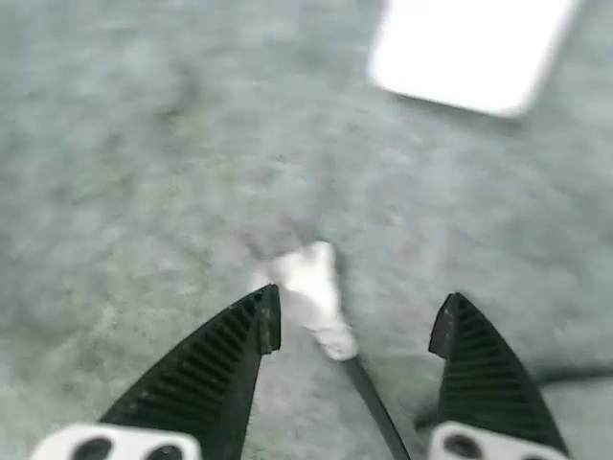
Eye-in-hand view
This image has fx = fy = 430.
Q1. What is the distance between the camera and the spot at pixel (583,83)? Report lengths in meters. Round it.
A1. Looks like 0.10 meters.

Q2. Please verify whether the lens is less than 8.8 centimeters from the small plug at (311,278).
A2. Nope

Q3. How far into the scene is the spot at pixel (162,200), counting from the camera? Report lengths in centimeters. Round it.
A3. Estimated at 13 centimeters.

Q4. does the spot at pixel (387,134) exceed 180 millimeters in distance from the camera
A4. Nope

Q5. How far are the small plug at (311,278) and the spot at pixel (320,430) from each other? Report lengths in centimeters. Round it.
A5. Straight line: 7 centimeters.

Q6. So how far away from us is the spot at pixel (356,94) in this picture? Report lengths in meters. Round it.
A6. Depth: 0.11 meters.

